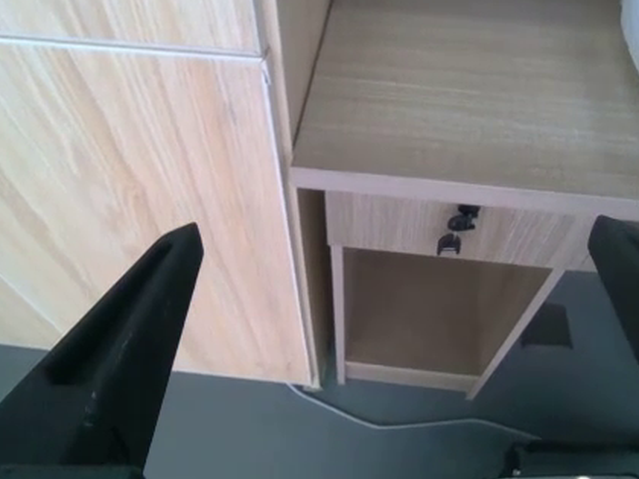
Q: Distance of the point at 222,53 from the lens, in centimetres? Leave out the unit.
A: 38.5
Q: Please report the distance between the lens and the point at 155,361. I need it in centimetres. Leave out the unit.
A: 10.4
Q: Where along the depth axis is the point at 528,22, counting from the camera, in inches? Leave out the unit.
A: 23.4
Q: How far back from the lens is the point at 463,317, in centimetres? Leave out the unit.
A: 101.8
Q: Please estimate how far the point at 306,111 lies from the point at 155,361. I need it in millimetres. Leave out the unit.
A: 434
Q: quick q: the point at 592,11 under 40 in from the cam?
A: Yes.
